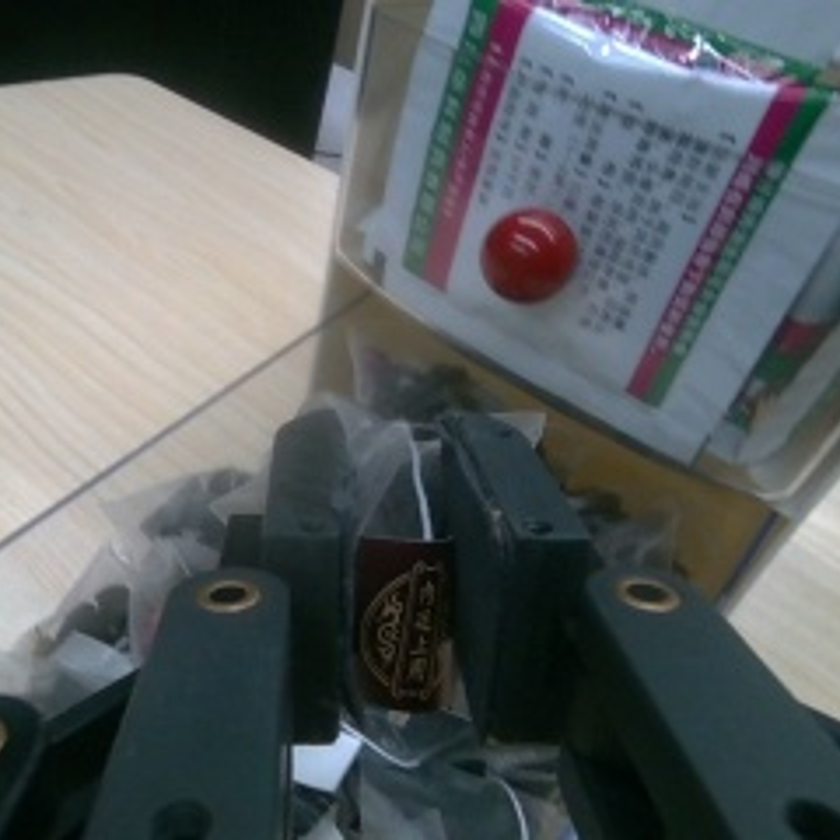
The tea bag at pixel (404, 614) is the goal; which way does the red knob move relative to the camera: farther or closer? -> Closer.
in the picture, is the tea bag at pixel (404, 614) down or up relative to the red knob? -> Down.
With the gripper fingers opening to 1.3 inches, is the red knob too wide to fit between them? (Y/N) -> N.
